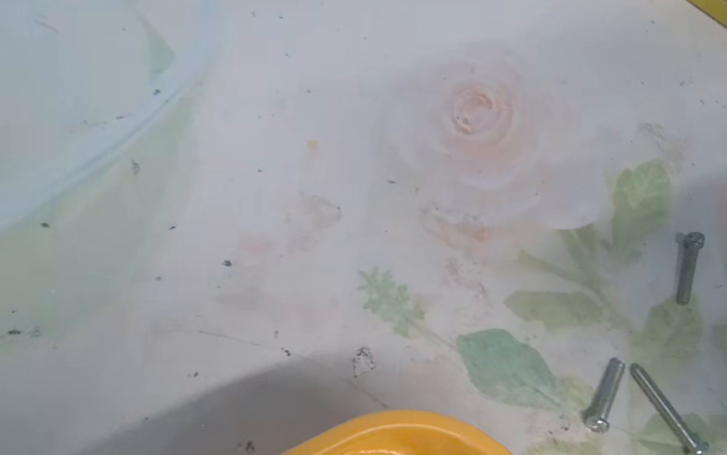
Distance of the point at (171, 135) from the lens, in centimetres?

30.5 cm

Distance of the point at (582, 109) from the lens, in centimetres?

35.3 cm

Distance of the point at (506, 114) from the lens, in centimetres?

34.3 cm

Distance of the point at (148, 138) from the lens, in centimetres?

30.3 cm

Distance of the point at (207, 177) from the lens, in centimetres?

29.9 cm

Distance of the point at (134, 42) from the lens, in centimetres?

32.7 cm

